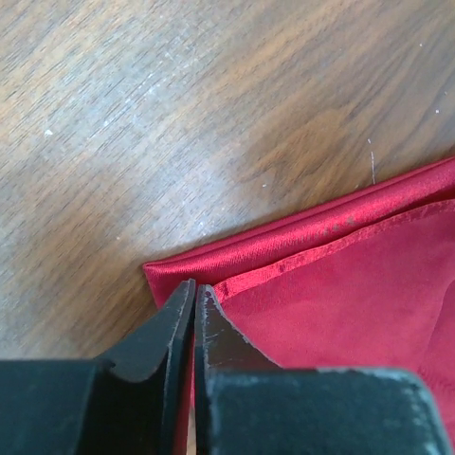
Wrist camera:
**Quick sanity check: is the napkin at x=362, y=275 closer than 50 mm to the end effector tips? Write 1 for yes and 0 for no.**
0

